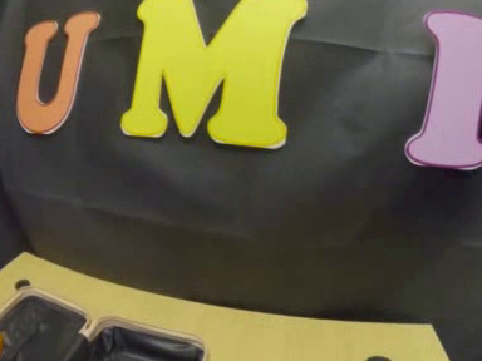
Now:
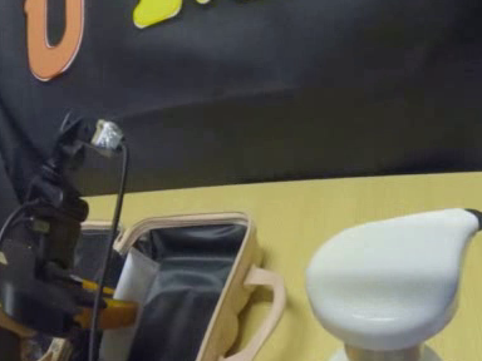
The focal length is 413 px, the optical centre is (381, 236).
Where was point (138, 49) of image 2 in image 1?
[119, 153]
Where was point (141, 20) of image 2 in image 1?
[127, 127]
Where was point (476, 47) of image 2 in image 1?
[406, 221]
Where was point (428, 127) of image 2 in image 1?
[353, 284]
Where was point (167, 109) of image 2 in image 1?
[132, 226]
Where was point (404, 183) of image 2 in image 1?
[326, 328]
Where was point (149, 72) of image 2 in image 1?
[125, 179]
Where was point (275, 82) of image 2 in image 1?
[231, 226]
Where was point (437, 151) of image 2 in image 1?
[358, 304]
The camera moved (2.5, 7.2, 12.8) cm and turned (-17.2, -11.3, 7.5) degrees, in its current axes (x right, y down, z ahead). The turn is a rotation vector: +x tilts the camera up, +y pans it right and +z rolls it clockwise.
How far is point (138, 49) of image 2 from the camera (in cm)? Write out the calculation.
Match in image 1: (119, 153)
Lens distortion: too large to triangulate
Depth by eye ≈ 58.4 cm
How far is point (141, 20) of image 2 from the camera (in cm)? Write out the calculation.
Match in image 1: (127, 127)
Lens distortion: too large to triangulate
Depth by eye ≈ 54.8 cm
